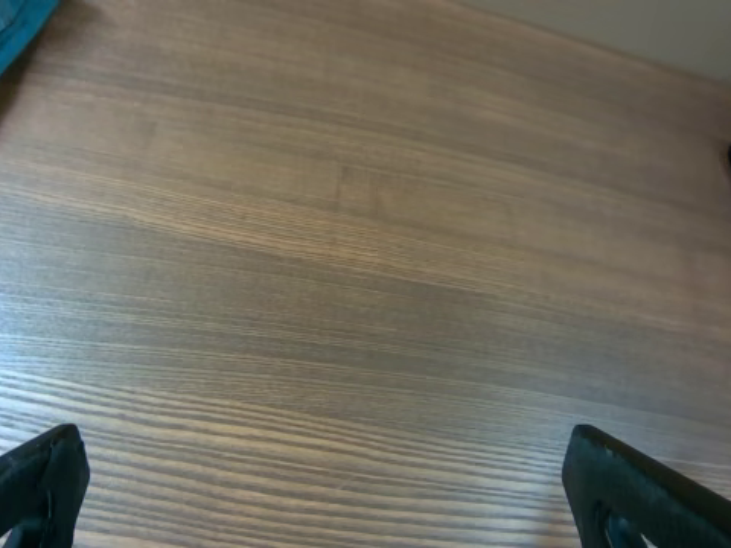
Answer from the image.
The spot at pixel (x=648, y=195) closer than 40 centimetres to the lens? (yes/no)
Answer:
No
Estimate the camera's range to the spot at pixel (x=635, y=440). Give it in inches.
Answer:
The camera is 16.5 inches from the spot at pixel (x=635, y=440).
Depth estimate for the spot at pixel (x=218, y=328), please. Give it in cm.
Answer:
34.8 centimetres.
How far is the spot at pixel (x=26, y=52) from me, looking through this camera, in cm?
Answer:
Estimated at 39.1 centimetres.
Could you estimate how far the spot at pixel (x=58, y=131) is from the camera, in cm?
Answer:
Roughly 37.1 centimetres.
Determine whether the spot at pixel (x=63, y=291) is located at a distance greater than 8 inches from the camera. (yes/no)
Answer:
Yes
